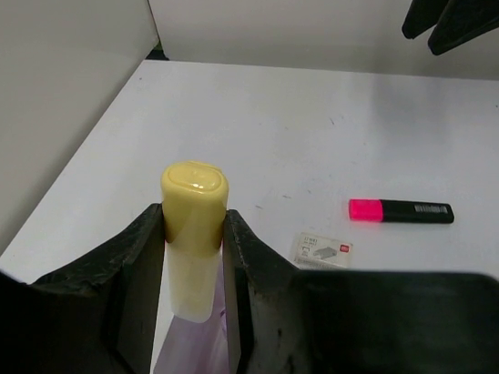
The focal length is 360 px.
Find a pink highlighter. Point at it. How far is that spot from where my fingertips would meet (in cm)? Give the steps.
Where the fingertips would meet: pixel (193, 217), depth ≈ 14.9 cm
Pink highlighter: pixel (374, 210), depth ≈ 39.1 cm
Forward = object depth − fingertip depth = 39.1 − 14.9 = 24.2 cm
Right of the fingertips ≈ 18.9 cm
Down from the fingertips ≈ 2.0 cm
Distance = √(forward² + right² + down²) = √(24.2² + 18.9² + 2.0²) = 30.8 cm
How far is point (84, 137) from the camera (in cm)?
58.1
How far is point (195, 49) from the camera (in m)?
0.73
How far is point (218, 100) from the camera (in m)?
0.58
